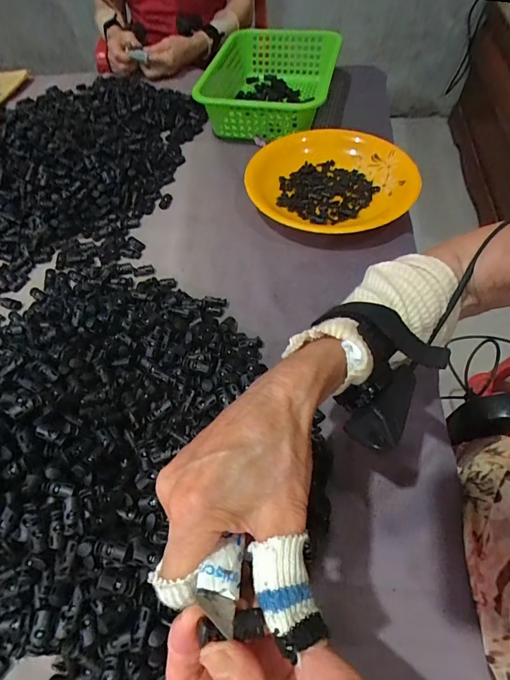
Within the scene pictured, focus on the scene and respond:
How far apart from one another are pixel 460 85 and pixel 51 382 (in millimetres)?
1915

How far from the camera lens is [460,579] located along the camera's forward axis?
0.313 m

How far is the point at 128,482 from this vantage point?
33.2 centimetres

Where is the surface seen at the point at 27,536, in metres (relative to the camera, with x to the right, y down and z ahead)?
(-0.177, 0.153, 0.300)

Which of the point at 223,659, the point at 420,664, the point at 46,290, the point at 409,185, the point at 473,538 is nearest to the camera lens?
the point at 223,659

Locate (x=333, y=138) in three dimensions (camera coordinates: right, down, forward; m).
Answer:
(0.128, -0.327, 0.627)

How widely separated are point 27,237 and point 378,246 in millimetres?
495

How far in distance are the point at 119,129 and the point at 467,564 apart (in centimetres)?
79.3

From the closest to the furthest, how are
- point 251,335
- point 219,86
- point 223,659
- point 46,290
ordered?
point 223,659, point 251,335, point 46,290, point 219,86

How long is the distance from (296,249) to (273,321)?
5.19 inches

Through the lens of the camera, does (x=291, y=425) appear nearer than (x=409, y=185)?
Yes

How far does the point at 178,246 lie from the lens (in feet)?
1.791

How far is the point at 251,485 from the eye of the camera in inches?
6.98

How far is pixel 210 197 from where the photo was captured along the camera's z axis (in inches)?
24.02

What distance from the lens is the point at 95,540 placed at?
0.295m

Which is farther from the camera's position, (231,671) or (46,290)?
(46,290)

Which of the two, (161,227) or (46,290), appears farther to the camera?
(161,227)

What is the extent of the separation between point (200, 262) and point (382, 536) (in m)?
0.384

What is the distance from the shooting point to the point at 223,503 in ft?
0.566

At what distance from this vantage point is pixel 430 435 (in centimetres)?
37.3

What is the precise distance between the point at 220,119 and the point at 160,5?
44.4 centimetres

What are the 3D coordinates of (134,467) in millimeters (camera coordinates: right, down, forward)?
(-110, 117, 353)

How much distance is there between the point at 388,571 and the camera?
320 millimetres
